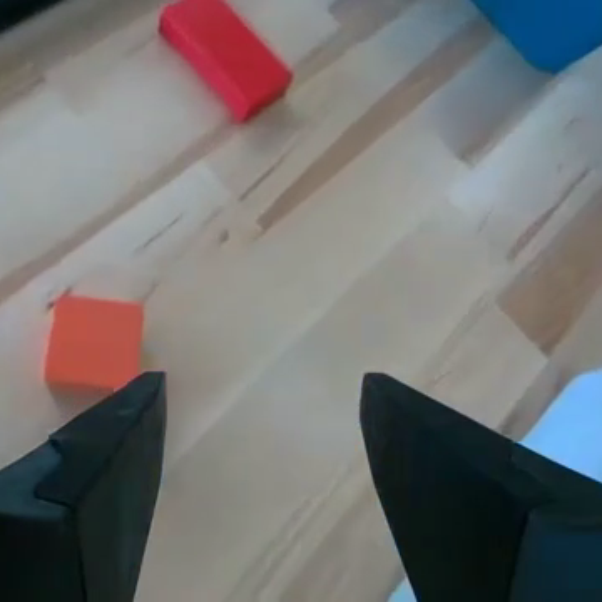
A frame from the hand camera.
Suppose the robot is aiming for the orange-red block at 233,61 but is positioned above the orange block at 96,331 by mistake. To fix this, should it move right or left? -> Right.
Putting the orange-red block at 233,61 into the spot the orange block at 96,331 currently occupies means moving it which way in the image, left or right? -> Left.
Sweeping a ruler's edge top-to-bottom across the picture, which object does it meet first, the orange-red block at 233,61 or the orange block at 96,331? -> The orange-red block.
Were the photo printed and hung upside down on a wall, which of the orange block at 96,331 or the orange-red block at 233,61 would be seen nearer the floor? -> The orange-red block.
